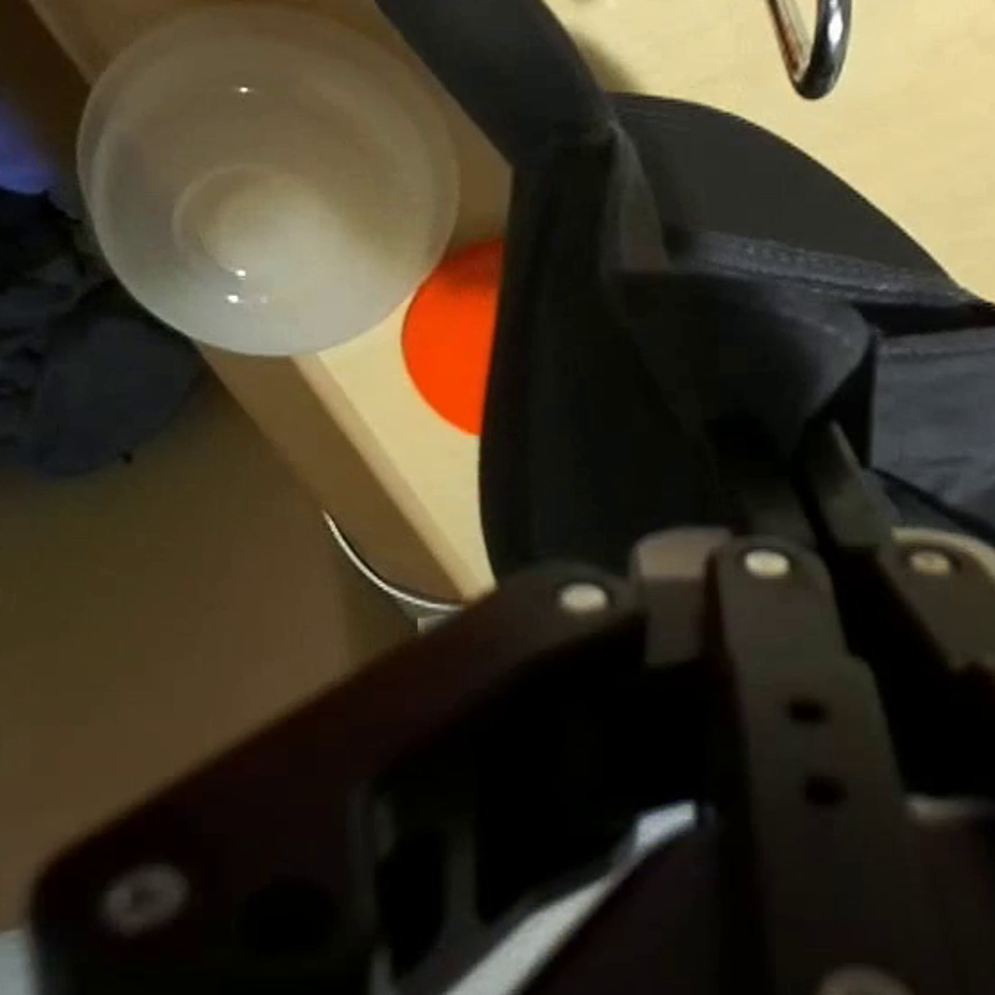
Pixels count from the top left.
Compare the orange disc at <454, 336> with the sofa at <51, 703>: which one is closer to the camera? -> The orange disc.
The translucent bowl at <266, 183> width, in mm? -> I'd estimate 188 millimeters.
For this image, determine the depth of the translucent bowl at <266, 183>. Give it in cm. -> I'd estimate 66.7 centimeters.
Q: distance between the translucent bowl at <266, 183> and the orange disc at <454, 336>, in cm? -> approx 14.1 centimeters
